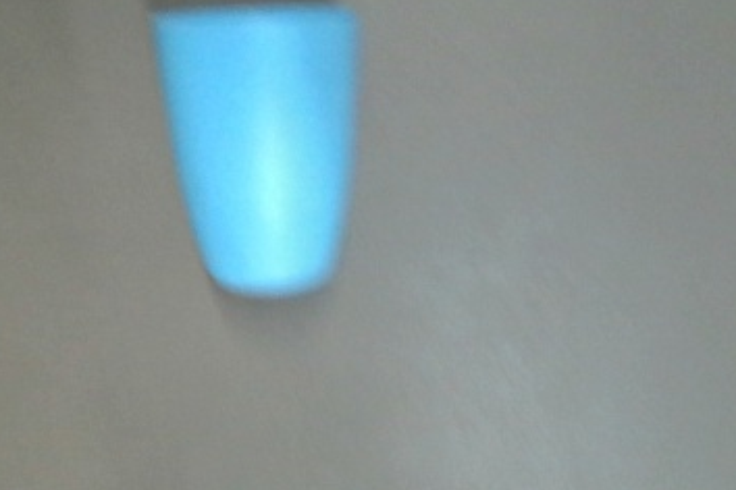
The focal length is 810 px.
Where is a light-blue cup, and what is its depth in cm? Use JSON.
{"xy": [260, 79], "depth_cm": 28.8}
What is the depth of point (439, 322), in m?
0.351
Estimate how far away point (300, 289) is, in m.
0.353
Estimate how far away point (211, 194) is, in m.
0.309
